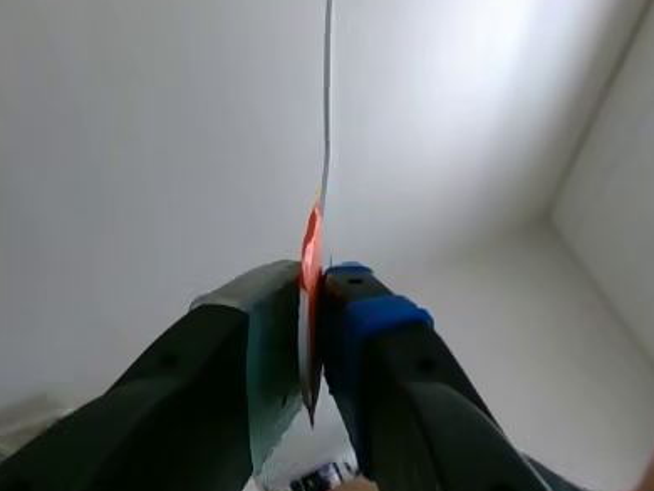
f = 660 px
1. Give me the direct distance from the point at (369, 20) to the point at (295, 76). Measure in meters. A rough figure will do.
Approx. 0.2m
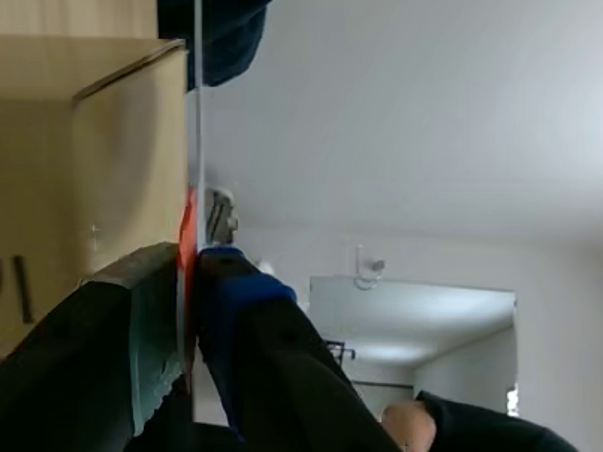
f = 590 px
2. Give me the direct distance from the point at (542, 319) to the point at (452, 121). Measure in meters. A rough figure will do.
Approx. 1.1m
